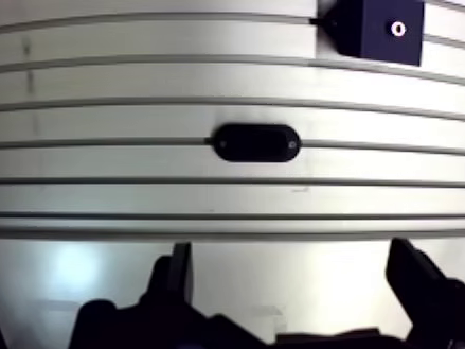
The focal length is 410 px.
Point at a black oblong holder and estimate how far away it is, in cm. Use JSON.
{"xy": [257, 143], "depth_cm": 47.3}
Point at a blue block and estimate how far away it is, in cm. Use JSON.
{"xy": [378, 29], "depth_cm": 36.9}
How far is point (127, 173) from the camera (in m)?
0.495
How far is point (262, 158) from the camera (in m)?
0.476
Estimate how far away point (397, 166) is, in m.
0.506
